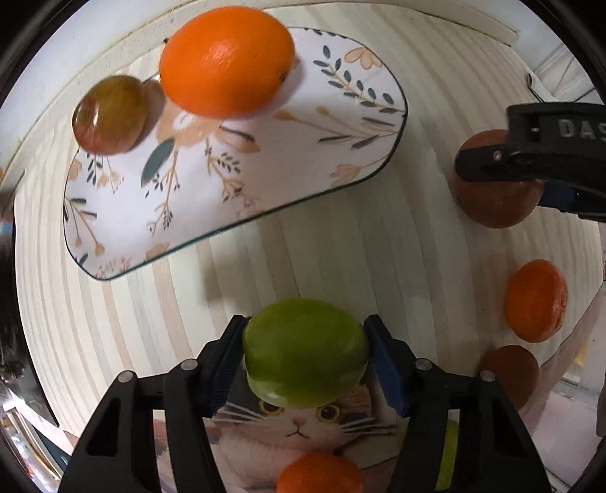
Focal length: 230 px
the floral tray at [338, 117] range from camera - 0.13 m.
